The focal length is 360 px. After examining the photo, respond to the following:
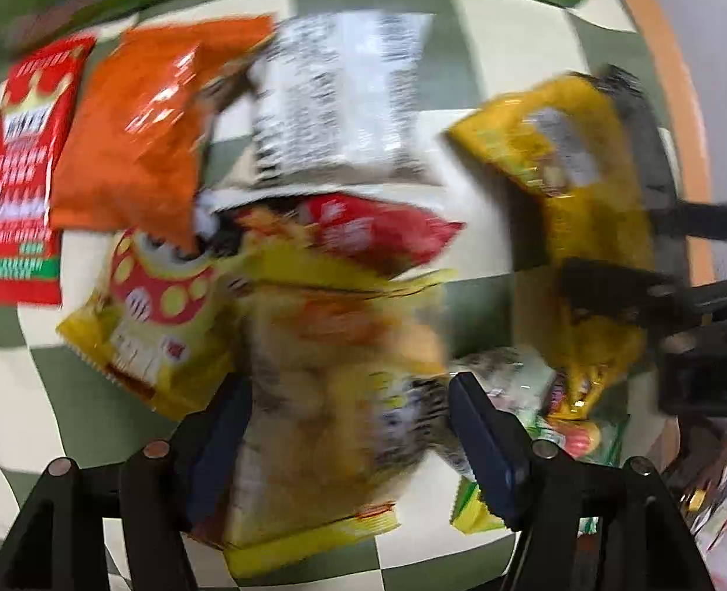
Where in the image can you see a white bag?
[339,100]

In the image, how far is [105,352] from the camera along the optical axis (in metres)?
0.11

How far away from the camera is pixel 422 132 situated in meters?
0.13

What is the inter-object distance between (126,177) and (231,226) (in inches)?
1.72

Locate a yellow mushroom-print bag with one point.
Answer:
(152, 318)

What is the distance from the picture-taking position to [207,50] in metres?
0.10

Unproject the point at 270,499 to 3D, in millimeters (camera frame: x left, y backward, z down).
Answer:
(30, -104, 69)

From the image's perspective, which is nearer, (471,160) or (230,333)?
(230,333)

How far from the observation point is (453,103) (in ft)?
0.42

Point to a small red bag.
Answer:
(375,230)

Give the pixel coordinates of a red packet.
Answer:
(26, 165)

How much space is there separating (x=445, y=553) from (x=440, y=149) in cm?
19.2

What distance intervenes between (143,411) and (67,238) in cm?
8.1

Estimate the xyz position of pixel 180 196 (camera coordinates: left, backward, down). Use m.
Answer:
(0.058, -0.101, -0.031)

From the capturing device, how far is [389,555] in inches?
5.66

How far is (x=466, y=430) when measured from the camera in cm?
9.1

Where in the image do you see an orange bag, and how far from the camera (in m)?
[147, 118], 0.095 m

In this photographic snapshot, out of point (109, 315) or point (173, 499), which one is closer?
point (173, 499)

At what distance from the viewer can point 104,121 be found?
94 millimetres

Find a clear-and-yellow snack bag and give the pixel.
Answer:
[321, 411]

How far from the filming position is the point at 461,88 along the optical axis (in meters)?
0.13

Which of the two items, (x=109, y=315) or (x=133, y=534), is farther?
(x=109, y=315)

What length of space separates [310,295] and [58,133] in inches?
5.38
